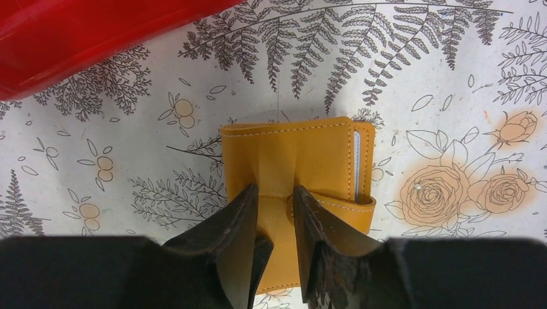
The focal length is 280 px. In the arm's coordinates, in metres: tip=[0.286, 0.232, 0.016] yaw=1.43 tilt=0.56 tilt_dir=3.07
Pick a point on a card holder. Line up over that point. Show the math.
Card holder: at (312, 154)
Spot straight below the gripper: (274, 190)
Error right in the image ≈ 0.019 m
Error up in the image ≈ 0.020 m
Image right, in the arm's axes = (cos(yaw), sin(yaw)) = (cos(1.43), sin(1.43)) = (0.140, 0.990)
Image up, in the arm's axes = (-sin(yaw), cos(yaw)) = (-0.990, 0.140)
Move = error right × image right + error up × image up = 0.019 × (0.140, 0.990) + 0.020 × (-0.990, 0.140) = (-0.017, 0.022) m
New position = tip + move = (0.286, 0.232) + (-0.017, 0.022) = (0.269, 0.254) m
Distance to move = √((-0.017)² + 0.022²) = 0.028 m
Lined up to begin with (within 0.02 m)? 0.028 ≥ 0.02, so no
